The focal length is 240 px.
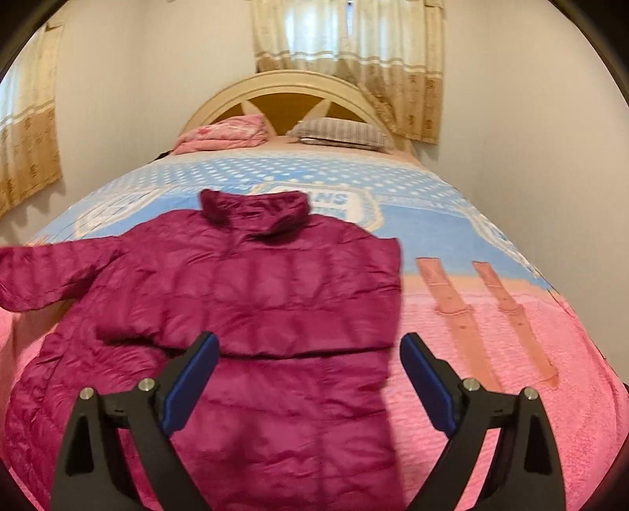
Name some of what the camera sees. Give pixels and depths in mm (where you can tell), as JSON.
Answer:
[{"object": "striped pillow", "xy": [342, 132], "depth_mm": 1256}, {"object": "headboard", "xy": [283, 85], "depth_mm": 1318}, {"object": "bed", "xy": [524, 367]}, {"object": "folded pink blanket", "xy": [224, 134], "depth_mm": 1186}, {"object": "magenta puffer jacket", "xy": [252, 299], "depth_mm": 234}]

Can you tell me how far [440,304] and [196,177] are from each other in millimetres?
792

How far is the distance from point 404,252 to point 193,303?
0.32 metres

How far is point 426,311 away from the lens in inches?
10.65

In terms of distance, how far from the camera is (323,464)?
0.12m

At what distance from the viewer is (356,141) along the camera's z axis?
4.104ft

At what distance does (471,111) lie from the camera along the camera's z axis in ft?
4.06

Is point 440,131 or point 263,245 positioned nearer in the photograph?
point 263,245

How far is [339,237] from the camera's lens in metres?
0.35

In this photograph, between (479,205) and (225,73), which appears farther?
(479,205)

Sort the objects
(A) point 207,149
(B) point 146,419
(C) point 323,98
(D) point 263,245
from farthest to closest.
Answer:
(C) point 323,98 → (A) point 207,149 → (D) point 263,245 → (B) point 146,419

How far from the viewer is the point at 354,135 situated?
4.109 feet

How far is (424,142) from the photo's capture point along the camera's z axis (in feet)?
4.90

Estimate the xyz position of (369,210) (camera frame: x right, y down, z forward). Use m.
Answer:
(0.135, -0.131, 0.513)

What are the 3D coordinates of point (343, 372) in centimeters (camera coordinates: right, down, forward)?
(2.7, 7.8, 17.1)

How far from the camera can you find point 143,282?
24.7 cm

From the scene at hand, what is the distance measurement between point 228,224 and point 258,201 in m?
0.10

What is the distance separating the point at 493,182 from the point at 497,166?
134 mm
